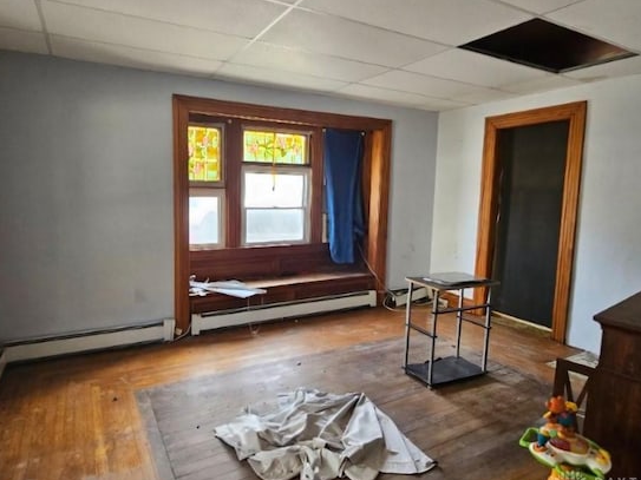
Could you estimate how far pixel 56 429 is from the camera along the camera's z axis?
7.83 ft

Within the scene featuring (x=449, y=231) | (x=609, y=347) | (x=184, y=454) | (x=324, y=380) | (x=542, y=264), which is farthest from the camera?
(x=449, y=231)

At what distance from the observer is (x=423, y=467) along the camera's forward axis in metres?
2.17

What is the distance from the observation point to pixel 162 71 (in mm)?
3474

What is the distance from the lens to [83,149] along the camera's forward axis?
327 centimetres

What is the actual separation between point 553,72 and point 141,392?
395 cm

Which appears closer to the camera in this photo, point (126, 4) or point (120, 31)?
point (126, 4)

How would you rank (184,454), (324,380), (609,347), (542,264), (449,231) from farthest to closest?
(449,231)
(542,264)
(324,380)
(184,454)
(609,347)

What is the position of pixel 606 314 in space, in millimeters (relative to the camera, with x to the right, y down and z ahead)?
(1270, 329, 1896)

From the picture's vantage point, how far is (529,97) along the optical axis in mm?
4165

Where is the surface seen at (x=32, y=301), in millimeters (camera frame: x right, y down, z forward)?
(-2247, 477, 3219)

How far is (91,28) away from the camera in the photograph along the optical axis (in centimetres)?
253

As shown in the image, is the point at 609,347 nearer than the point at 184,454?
Yes

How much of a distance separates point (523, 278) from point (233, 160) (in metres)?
3.42

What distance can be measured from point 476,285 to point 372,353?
3.62ft

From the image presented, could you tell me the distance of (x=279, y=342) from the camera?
12.7ft

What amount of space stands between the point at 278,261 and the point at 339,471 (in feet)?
10.3

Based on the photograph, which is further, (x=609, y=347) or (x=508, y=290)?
(x=508, y=290)

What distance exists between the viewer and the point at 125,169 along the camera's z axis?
3.45m

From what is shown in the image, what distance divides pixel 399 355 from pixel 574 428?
213cm

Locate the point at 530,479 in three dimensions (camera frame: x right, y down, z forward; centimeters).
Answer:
(104, 118, 212)

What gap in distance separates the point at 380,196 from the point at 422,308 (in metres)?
1.44

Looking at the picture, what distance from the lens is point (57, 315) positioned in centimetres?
332
